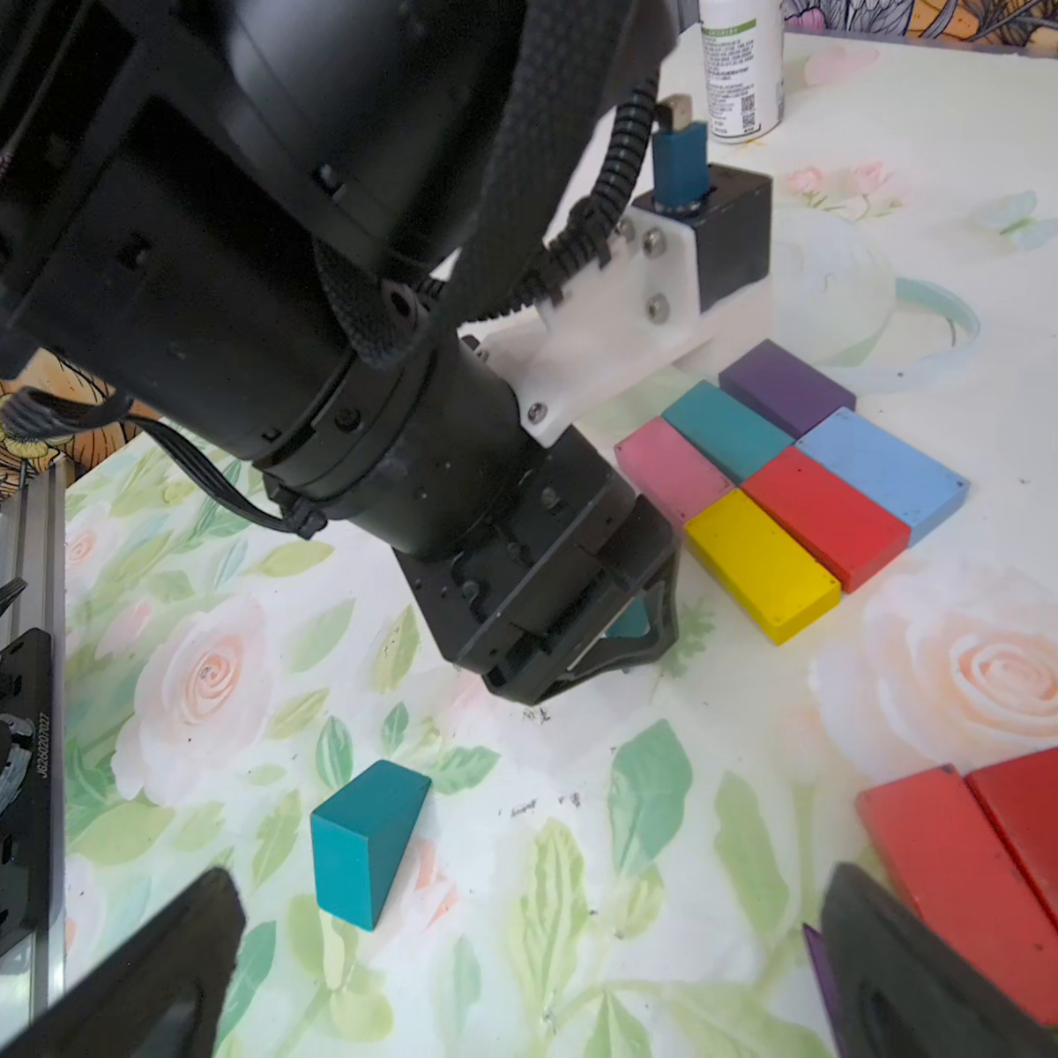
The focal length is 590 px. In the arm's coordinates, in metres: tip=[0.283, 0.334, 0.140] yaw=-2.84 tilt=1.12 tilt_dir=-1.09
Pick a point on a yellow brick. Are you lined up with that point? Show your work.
Yellow brick: pixel (782, 585)
Where the gripper would land, going straight down: (670, 952)
Offset right in the picture ≈ 0.060 m
Offset up in the picture ≈ 0.112 m
Picture right, in the arm's axes = (cos(yaw), sin(yaw)) = (cos(-2.84), sin(-2.84)) = (-0.955, -0.297)
Picture up, in the arm's axes = (-sin(yaw), cos(yaw)) = (0.297, -0.955)
Move = offset right · picture right + offset up · picture up = 0.060 · (-0.955, -0.297) + 0.112 · (0.297, -0.955) = (-0.024, -0.125) m
Target = tip + move = (0.283, 0.334) + (-0.024, -0.125) = (0.259, 0.209) m
Distance to move = √((-0.024)² + (-0.125)²) = 0.127 m
Lined up (within 0.02 m)? 0.127 ≥ 0.02, so no
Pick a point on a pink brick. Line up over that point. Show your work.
Pink brick: pixel (664, 465)
Where the gripper would land, going straight down: (670, 952)
Offset right in the picture ≈ 0.024 m
Offset up in the picture ≈ 0.180 m
Picture right, in the arm's axes = (cos(yaw), sin(yaw)) = (cos(-2.84), sin(-2.84)) = (-0.955, -0.297)
Picture up, in the arm's axes = (-sin(yaw), cos(yaw)) = (0.297, -0.955)
Move = offset right · picture right + offset up · picture up = 0.024 · (-0.955, -0.297) + 0.180 · (0.297, -0.955) = (0.031, -0.179) m
Target = tip + move = (0.283, 0.334) + (0.031, -0.179) = (0.314, 0.155) m
Distance to move = √(0.031² + (-0.179)²) = 0.182 m
Already lined up (within 0.02 m)? 0.182 ≥ 0.02, so no
